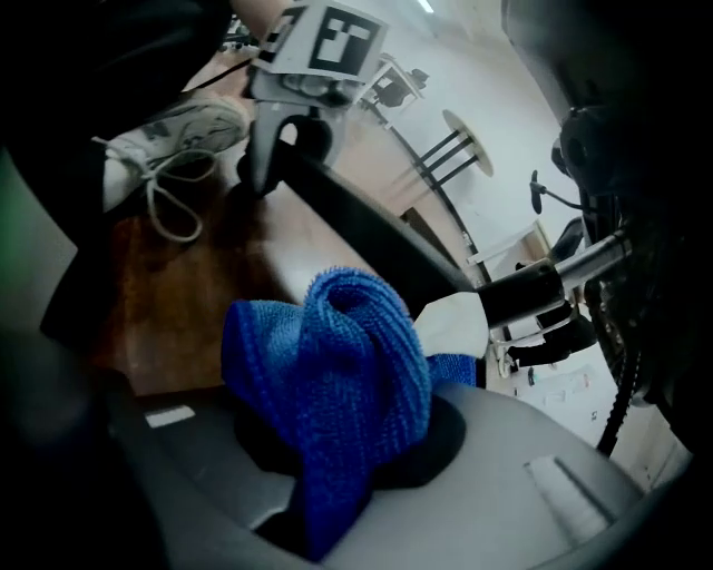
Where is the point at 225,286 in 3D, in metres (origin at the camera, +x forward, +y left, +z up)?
(0.160, 0.144, -0.008)

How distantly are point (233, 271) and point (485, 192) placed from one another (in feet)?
9.17

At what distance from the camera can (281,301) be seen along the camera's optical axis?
19.9 centimetres

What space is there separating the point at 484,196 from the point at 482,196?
16 millimetres

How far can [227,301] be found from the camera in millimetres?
157

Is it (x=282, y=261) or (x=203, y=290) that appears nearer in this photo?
(x=203, y=290)

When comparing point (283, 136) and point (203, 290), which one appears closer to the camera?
point (203, 290)

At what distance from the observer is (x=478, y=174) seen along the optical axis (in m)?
1.78

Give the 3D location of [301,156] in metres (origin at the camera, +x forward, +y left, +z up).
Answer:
(0.151, 0.057, 0.132)

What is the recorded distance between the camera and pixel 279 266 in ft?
0.71

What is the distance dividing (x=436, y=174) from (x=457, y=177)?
0.32 m

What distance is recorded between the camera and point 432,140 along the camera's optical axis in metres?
1.91

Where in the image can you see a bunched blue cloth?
(333, 379)

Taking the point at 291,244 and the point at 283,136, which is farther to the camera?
the point at 283,136

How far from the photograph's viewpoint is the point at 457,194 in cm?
204.1

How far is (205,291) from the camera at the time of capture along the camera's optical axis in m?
0.14

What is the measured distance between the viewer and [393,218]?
157 mm

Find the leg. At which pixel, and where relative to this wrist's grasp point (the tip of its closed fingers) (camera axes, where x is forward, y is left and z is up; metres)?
[367,241], offset (0.054, -0.019, 0.090)

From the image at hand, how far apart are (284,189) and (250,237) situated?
132 mm
